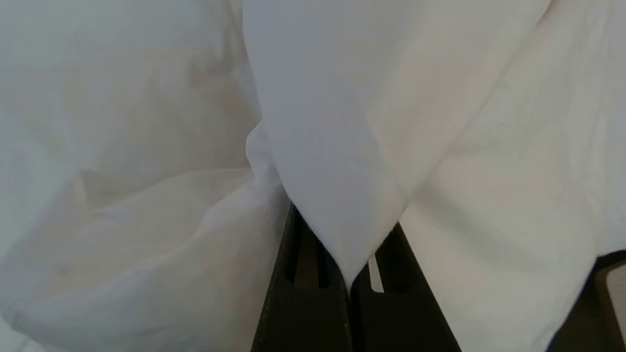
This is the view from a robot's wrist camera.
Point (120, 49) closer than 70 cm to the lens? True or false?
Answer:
true
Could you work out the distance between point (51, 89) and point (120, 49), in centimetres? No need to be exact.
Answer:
Roughly 6 cm.
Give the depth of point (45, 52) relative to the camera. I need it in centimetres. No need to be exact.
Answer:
It's about 30 cm away.
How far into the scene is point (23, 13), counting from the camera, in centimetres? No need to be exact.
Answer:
Roughly 30 cm from the viewpoint.
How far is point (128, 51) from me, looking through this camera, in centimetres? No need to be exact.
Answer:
Depth: 33 cm.
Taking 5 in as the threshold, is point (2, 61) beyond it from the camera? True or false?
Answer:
true
